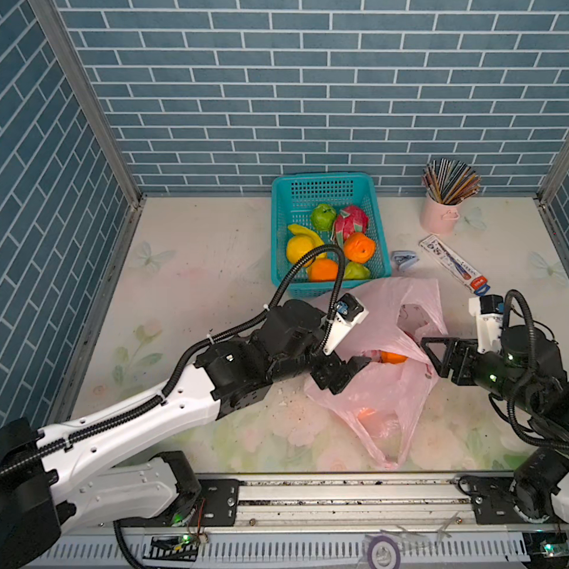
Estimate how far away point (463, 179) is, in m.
1.07
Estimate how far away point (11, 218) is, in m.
0.78
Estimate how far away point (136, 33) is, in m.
0.92
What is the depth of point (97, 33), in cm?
91.2
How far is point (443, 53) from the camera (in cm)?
94.8
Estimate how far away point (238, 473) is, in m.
0.79
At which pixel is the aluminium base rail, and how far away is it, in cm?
(305, 508), 75.9 cm
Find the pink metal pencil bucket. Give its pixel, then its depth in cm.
(437, 218), 110.1 cm
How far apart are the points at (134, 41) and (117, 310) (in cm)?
60.3
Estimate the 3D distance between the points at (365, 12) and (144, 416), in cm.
81.8
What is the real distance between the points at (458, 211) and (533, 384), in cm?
58.2
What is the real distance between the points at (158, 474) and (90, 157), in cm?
76.3
